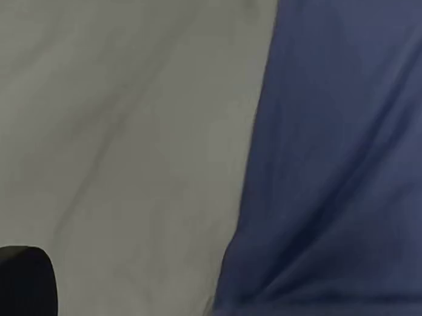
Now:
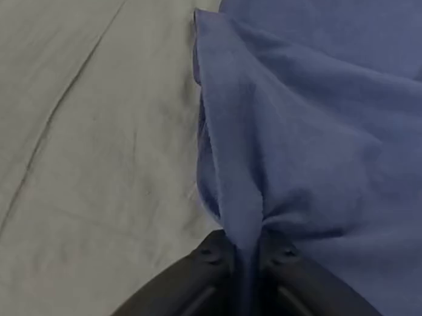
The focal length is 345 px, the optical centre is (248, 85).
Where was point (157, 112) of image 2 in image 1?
[251, 37]
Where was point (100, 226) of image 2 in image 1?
[220, 91]
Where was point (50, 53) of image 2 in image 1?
[172, 6]
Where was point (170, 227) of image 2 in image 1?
[265, 92]
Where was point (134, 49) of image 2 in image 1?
[230, 7]
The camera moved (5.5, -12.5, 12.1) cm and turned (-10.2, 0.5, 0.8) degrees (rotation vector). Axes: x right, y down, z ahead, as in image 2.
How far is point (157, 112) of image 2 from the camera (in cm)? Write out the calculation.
Match in image 1: (251, 37)
Lens distortion: small
Without the rotation = (251, 37) rotated by (10.2, -0.5, -0.8) degrees = (247, -28)
Parallax in y = -28 - 112 = -140 px
Pixels from centre = -28 - 85 = -113 px
Depth = (focal length * move down - pixels from centre * move ahead) / parallax = (345 * (-12.5) - (-113) * 12.1) / (-140) = (-4312.5 - (-1367.3)) / (-140) = -2945.2 / (-140) = 21.0 cm
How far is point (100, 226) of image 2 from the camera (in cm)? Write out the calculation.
Match in image 1: (220, 91)
Lens distortion: too large to triangulate
Depth ≈ 17.0 cm
